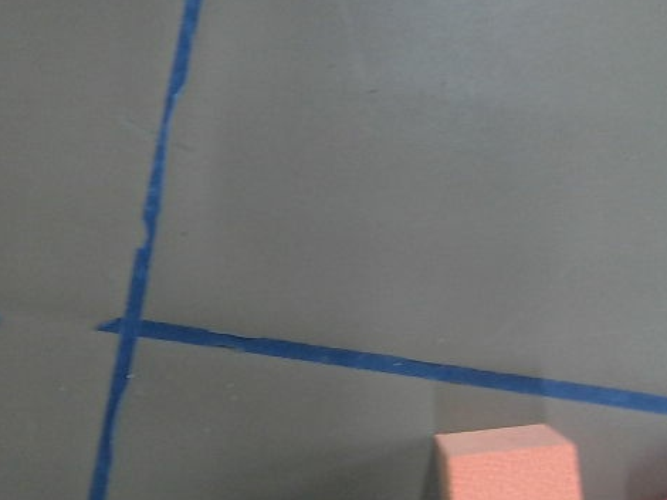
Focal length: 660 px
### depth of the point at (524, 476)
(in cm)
about 29.9 cm

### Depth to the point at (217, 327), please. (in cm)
about 37.7 cm

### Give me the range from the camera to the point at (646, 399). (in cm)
about 35.5 cm

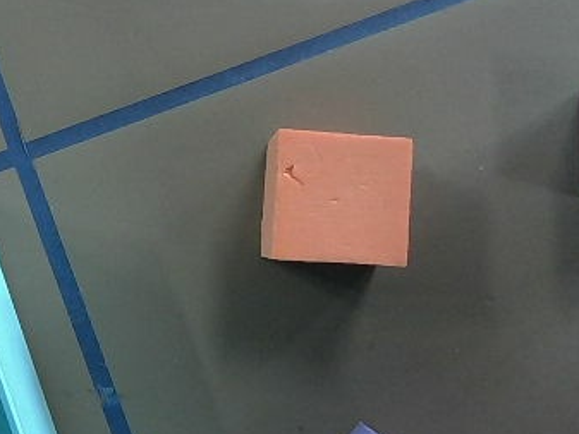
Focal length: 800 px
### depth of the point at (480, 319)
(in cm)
about 44.0 cm

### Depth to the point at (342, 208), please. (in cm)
about 37.1 cm

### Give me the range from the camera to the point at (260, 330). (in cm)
about 42.4 cm

